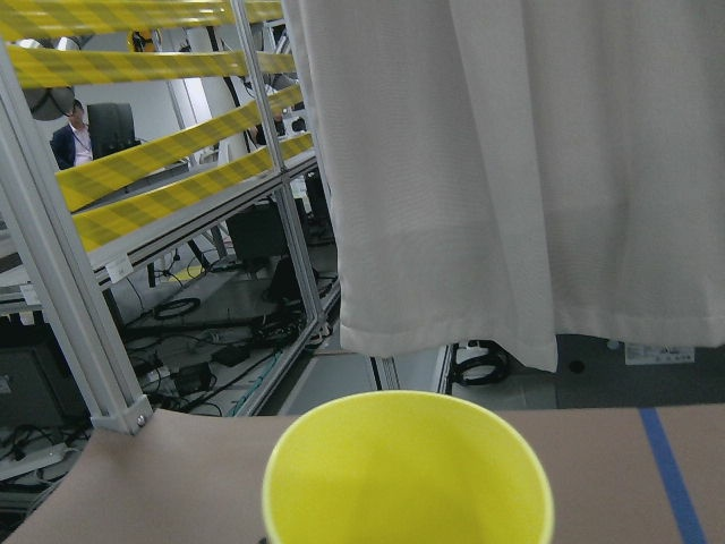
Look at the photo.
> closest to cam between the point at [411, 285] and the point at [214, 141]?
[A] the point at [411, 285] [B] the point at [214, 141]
[A]
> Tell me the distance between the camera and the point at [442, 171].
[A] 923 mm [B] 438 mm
[A]
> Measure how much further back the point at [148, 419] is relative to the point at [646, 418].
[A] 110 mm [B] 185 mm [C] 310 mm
[A]
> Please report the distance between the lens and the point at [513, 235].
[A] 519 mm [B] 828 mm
[B]
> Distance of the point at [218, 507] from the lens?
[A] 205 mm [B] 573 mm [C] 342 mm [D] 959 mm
[C]
